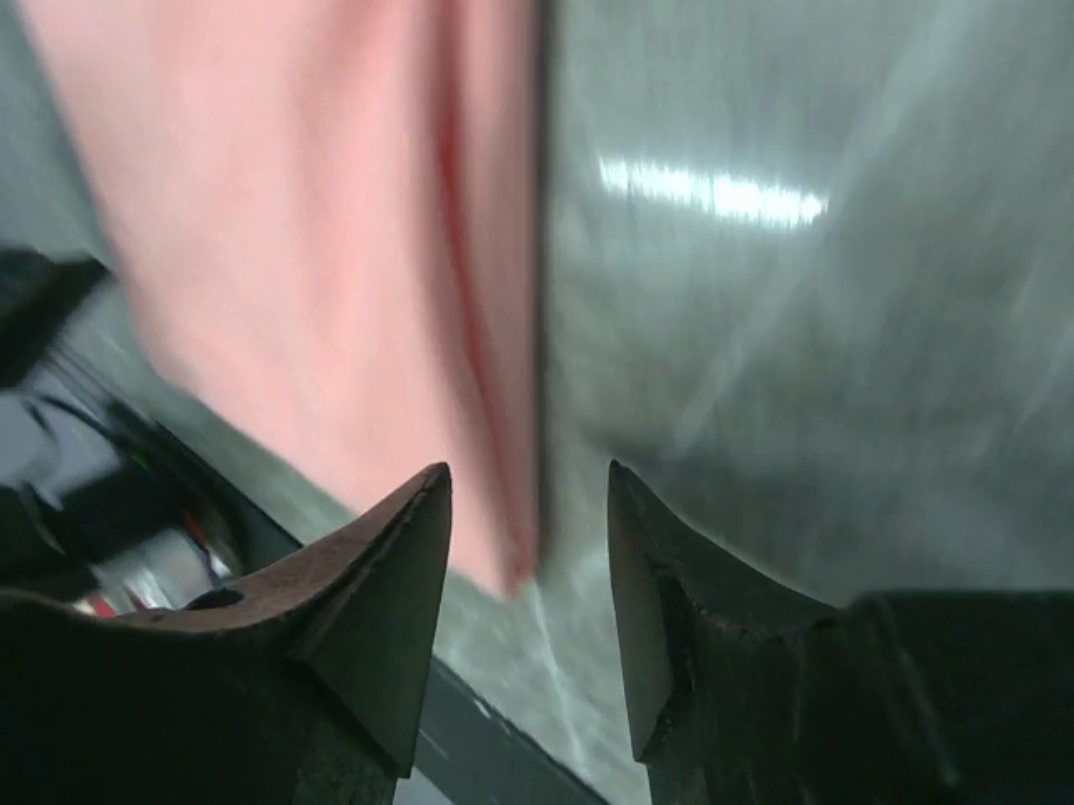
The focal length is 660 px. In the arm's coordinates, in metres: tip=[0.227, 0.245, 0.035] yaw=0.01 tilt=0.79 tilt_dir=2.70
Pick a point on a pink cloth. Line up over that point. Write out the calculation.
Pink cloth: at (311, 166)
Spot straight below the gripper: (587, 440)
Error right in the image ≈ -0.072 m
Error up in the image ≈ 0.058 m
Image right, in the arm's axes = (cos(yaw), sin(yaw)) = (cos(0.01), sin(0.01)) = (1.000, 0.010)
Image up, in the arm's axes = (-sin(yaw), cos(yaw)) = (-0.010, 1.000)
Move = error right × image right + error up × image up = -0.072 × (1.000, 0.010) + 0.058 × (-0.010, 1.000) = (-0.073, 0.057) m
New position = tip + move = (0.227, 0.245) + (-0.073, 0.057) = (0.154, 0.302) m
Length of the move = √((-0.073)² + 0.057²) = 0.093 m
Lined up before moving (within 0.02 m)? 0.093 ≥ 0.02, so no
